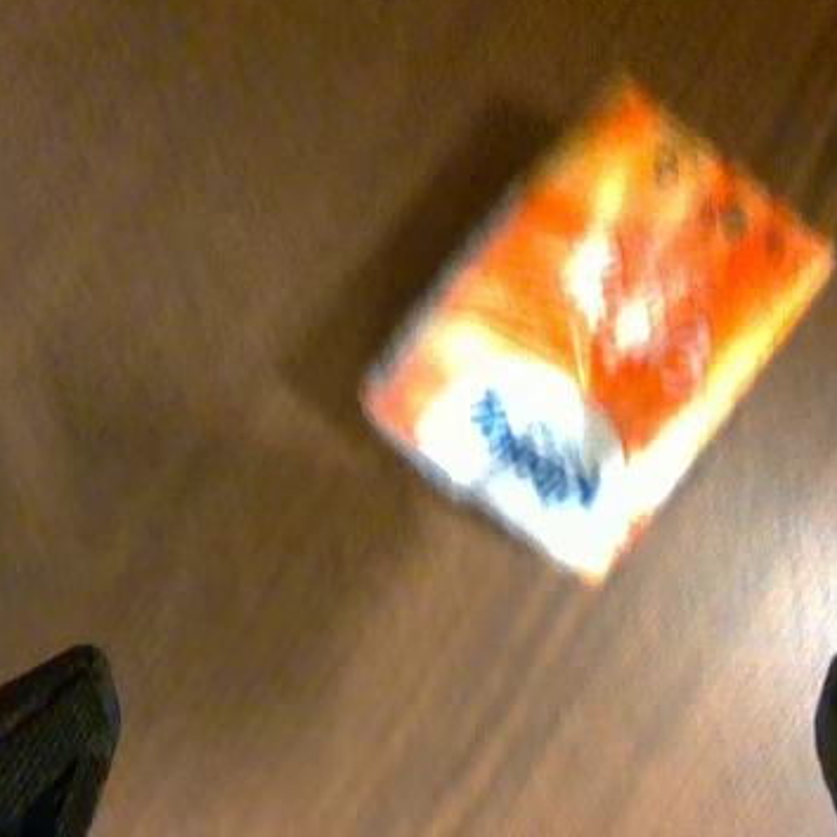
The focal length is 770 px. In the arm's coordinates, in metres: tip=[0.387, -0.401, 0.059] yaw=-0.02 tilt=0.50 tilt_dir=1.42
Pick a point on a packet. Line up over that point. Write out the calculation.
Packet: at (514, 348)
Where the gripper would land: (441, 593)
Error right in the image: about 0.012 m
Error up in the image: about 0.049 m
Image right, in the arm's axes = (cos(yaw), sin(yaw)) = (cos(-0.02), sin(-0.02)) = (1.000, -0.020)
Image up, in the arm's axes = (-sin(yaw), cos(yaw)) = (0.020, 1.000)
Move = error right * image right + error up * image up = 0.012 * (1.000, -0.020) + 0.049 * (0.020, 1.000) = (0.013, 0.049) m
New position = tip + move = (0.387, -0.401) + (0.013, 0.049) = (0.400, -0.352) m
Length of the move = sqrt(0.013^2 + 0.049^2) = 0.051 m
Lined up before moving (within 0.02 m)? 0.051 >= 0.02, so no
